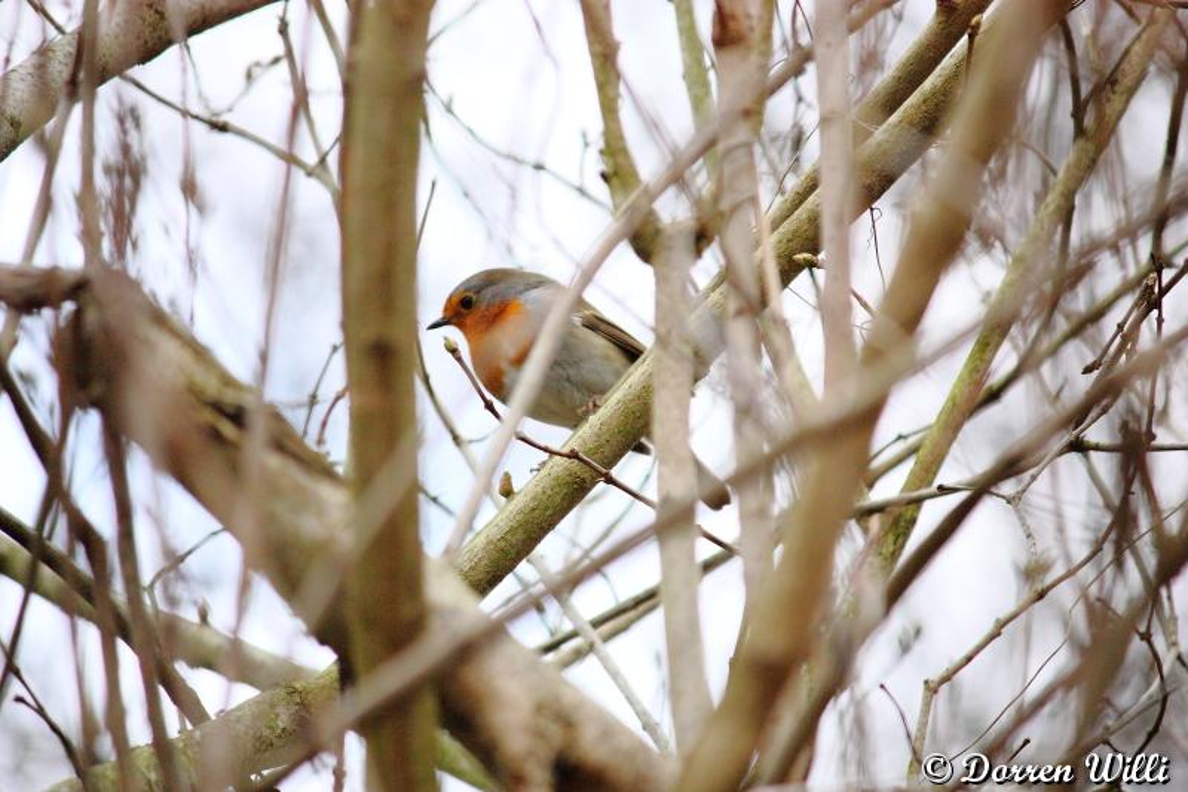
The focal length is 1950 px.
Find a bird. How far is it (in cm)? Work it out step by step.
Pixel: (573, 366)
Endpoints: (458, 286), (728, 494)
Size in pixels = √((728 - 458)² + (494 - 286)²) = 341 px
Physical size ≈ 13.0 cm
Distance = focal length · physical size / size in pixels = 1950 · 13.0 / 341 = 74.3 cm
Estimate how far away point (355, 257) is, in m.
0.344
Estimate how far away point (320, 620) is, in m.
0.358
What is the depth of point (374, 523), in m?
0.344
